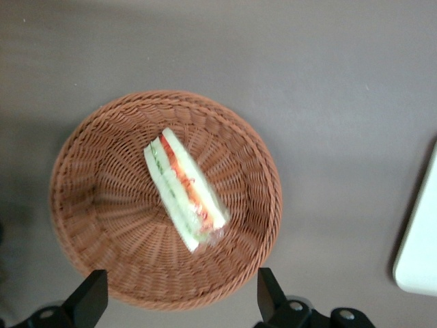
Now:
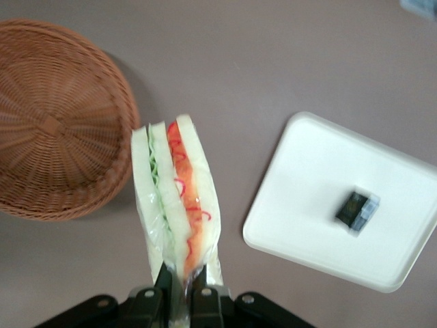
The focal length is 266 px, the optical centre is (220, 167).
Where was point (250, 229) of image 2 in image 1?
[402, 270]
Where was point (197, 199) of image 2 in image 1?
out of view
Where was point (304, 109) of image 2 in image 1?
out of view
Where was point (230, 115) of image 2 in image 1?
[364, 146]
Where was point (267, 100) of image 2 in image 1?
[406, 119]
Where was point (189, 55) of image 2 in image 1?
[309, 86]
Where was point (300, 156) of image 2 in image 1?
out of view
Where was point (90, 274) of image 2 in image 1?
out of view
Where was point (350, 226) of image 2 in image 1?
out of view
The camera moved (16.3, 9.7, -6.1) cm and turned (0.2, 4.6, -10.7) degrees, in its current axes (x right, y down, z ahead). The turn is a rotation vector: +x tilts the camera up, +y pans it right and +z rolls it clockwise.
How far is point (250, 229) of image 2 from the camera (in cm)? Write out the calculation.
In image 1: (402, 270)
Lens distortion: small
With the camera's turn undone = (402, 270) rotated by (-0.2, -4.6, 10.7) degrees = (352, 295)
Shift in x = 352 − 250 = 102 px
Pixels from centre = 352 − 220 = 132 px
Depth = (focal length × move right − pixels from centre × move ahead) / shift = (266 × 16.3 − 132 × (-6.1)) / 102 = (4335.8 − (-805.2)) / 102 = 5141 / 102 = 50.4 cm
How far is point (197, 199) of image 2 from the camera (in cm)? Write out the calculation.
In image 1: out of view, so can't triangulate
Depth ≈ 14.1 cm
